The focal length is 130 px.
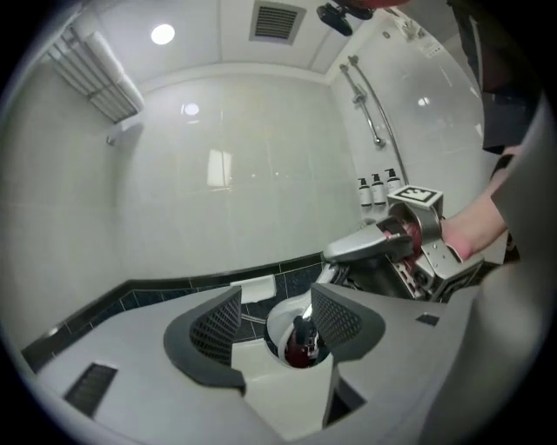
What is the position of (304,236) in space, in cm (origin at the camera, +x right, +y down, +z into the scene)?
(14.9, 8.6, 69.5)

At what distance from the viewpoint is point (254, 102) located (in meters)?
0.61

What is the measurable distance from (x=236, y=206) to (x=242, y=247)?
20.0 cm

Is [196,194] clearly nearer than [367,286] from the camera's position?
No

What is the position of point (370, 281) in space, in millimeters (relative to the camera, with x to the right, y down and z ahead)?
(112, 72, 130)

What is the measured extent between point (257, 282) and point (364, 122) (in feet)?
3.58

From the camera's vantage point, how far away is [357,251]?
0.13 meters

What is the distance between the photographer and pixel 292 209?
67.6 centimetres

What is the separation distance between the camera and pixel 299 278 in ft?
2.29

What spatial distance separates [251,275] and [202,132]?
786 millimetres

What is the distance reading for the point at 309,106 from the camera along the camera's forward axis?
69.0cm

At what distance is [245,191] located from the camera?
2.038ft

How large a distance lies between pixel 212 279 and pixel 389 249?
69.7cm

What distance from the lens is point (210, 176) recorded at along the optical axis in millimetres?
581

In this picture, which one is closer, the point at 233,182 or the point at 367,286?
the point at 367,286

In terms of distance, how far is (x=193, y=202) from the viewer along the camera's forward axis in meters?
0.57

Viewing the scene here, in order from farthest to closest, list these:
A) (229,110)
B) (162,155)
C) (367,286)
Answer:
(229,110)
(162,155)
(367,286)
